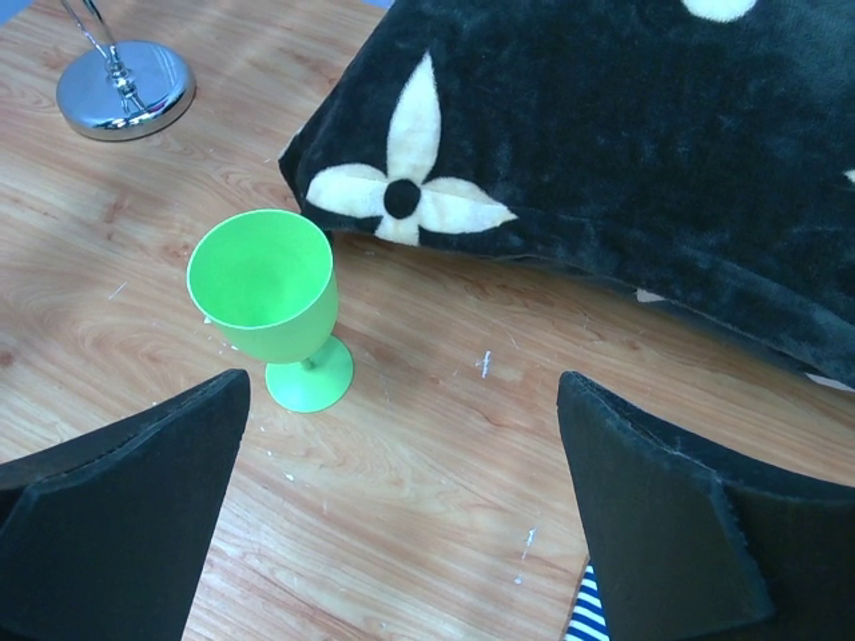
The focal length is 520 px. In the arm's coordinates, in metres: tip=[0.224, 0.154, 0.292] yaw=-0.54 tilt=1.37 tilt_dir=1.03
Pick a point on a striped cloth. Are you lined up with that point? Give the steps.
Striped cloth: at (585, 620)
Going straight down, the gripper lands at: (407, 521)
Offset right in the picture ≈ 0.126 m
Offset up in the picture ≈ -0.066 m
Picture right, in the arm's axes = (cos(yaw), sin(yaw)) = (cos(-0.54), sin(-0.54)) = (0.858, -0.514)
Picture up, in the arm's axes = (-sin(yaw), cos(yaw)) = (0.514, 0.858)
Move = offset right × picture right + offset up × picture up = 0.126 × (0.858, -0.514) + (-0.066) × (0.514, 0.858) = (0.074, -0.121) m
Goal = tip + move = (0.224, 0.154) + (0.074, -0.121) = (0.298, 0.033) m
Length of the move = √(0.074² + (-0.121)²) = 0.142 m
Lined up (within 0.02 m)? 0.142 ≥ 0.02, so no
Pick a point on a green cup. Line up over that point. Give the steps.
Green cup: at (259, 270)
Going straight down, the gripper lands at: (407, 521)
Offset right in the picture ≈ -0.099 m
Offset up in the picture ≈ 0.139 m
Picture right, in the arm's axes = (cos(yaw), sin(yaw)) = (cos(-0.54), sin(-0.54)) = (0.858, -0.514)
Picture up, in the arm's axes = (-sin(yaw), cos(yaw)) = (0.514, 0.858)
Move = offset right × picture right + offset up × picture up = -0.099 × (0.858, -0.514) + 0.139 × (0.514, 0.858) = (-0.013, 0.170) m
Goal = tip + move = (0.224, 0.154) + (-0.013, 0.170) = (0.211, 0.324) m
Length of the move = √((-0.013)² + 0.170²) = 0.170 m
Lined up to begin with (within 0.02 m)? 0.170 ≥ 0.02, so no
